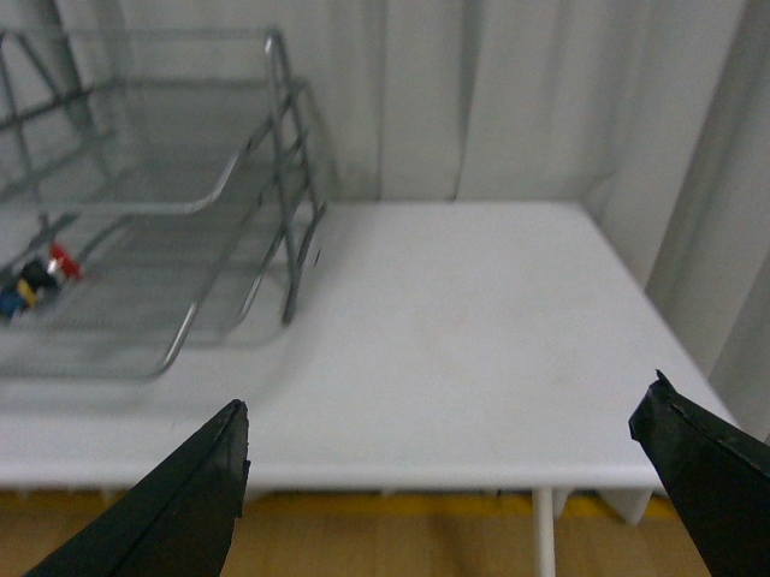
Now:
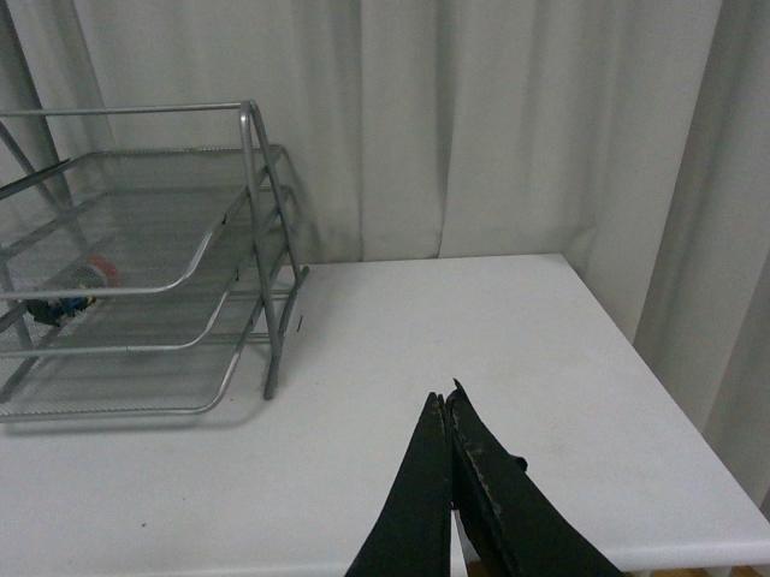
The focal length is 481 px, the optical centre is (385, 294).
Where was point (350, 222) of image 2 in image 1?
[370, 161]
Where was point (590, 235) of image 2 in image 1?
[609, 182]
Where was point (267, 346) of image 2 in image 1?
[286, 277]
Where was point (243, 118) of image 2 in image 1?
[269, 43]
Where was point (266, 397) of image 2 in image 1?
[285, 322]
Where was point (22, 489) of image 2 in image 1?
[62, 393]
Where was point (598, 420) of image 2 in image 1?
[602, 356]
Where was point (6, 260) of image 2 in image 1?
[36, 181]
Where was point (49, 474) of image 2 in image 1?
[85, 381]
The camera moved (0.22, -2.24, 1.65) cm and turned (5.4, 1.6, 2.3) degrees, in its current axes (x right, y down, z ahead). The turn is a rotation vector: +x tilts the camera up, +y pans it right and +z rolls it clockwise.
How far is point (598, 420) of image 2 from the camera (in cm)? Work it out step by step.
Match in image 1: (602, 356)
Lens distortion: small
Corrected for the turn = (602, 356) rotated by (-5.4, -1.6, -2.3) degrees = (593, 393)
Shift in y = 393 - 420 = -27 px
Pixels from centre = 393 - 294 = 99 px
Depth = (focal length * move down - pixels from centre * move ahead) / shift = (481 * (-2.24) - 99 * 1.65) / (-27) = (-1077.44 - 163.35) / (-27) = -1240.79 / (-27) = 46.0 cm
